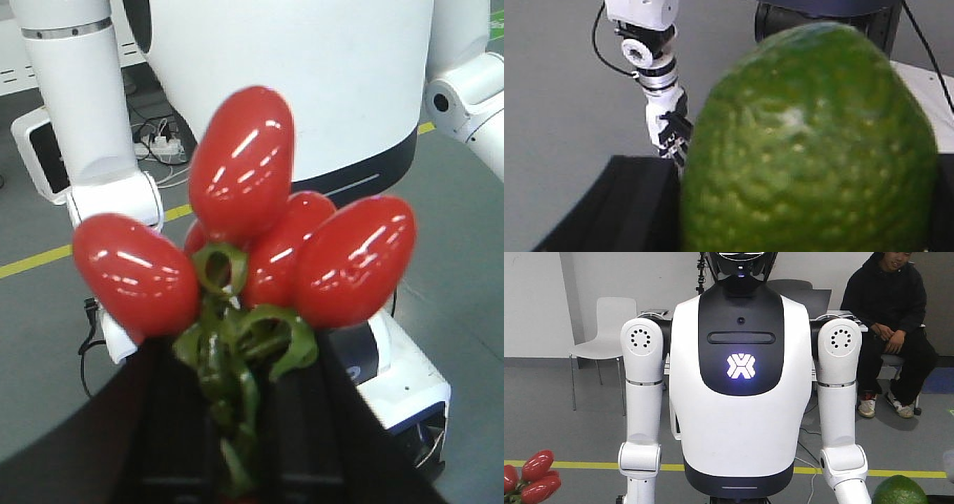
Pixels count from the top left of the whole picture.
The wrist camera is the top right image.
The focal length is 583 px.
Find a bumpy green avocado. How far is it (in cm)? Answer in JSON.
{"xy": [810, 179], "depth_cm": 10.0}
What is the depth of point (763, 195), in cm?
10.1
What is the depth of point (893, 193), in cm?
10.6
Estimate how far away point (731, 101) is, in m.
0.109
